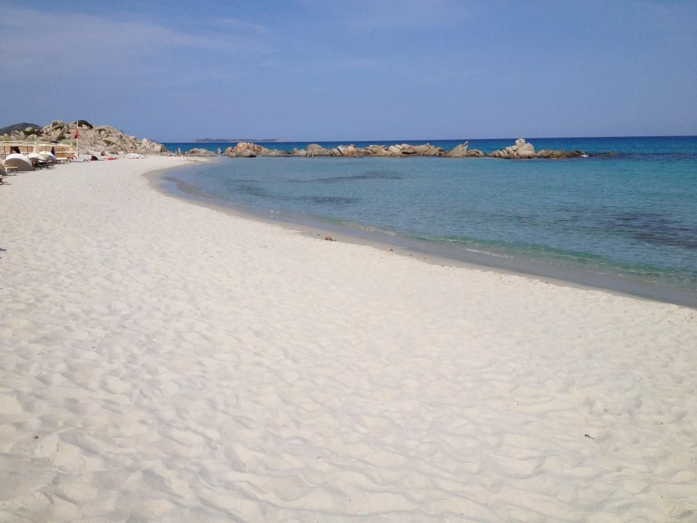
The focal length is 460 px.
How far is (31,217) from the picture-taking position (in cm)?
1261

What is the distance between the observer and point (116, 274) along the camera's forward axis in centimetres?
790

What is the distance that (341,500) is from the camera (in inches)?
132

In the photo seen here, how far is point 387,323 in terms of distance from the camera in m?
6.89

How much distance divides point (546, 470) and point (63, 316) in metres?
5.89

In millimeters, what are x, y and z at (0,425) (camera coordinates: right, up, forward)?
(-2772, -1303, 3627)

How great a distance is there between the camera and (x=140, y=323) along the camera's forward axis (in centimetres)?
603

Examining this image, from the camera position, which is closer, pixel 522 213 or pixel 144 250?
pixel 144 250

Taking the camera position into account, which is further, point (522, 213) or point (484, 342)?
point (522, 213)

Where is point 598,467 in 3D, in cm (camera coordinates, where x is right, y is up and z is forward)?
(219, -181, 399)

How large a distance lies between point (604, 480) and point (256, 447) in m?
2.95

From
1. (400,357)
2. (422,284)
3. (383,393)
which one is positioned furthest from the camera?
(422,284)

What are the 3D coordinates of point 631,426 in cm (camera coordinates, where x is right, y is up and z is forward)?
(287, -168, 463)

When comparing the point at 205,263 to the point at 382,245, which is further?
the point at 382,245

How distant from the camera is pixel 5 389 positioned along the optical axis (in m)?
4.13

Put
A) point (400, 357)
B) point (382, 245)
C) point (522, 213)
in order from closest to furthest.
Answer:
point (400, 357)
point (382, 245)
point (522, 213)

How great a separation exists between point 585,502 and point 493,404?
137 cm

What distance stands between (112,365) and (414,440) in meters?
3.26

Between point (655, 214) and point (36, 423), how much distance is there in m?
21.7

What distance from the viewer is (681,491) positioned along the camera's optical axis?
375 cm

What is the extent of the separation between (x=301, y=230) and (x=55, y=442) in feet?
40.1

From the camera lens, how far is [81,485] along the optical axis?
10.3 ft

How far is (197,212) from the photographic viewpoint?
16.5m
